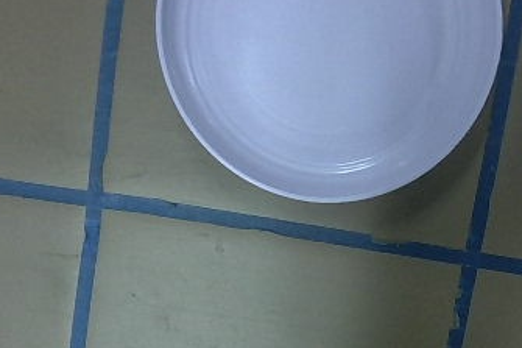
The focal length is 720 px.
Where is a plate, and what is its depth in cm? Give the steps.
Position in the image: (332, 21)
Edge pixels: (158, 41), (500, 41)
Apparent size = 500 - 158 = 342 px
Actual size ~ 20.3 cm
Distance = focal length * actual size / apparent size = 720 * 20.3 / 342 = 42.7 cm
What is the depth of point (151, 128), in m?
0.453
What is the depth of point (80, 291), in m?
0.468
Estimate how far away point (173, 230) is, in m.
0.462
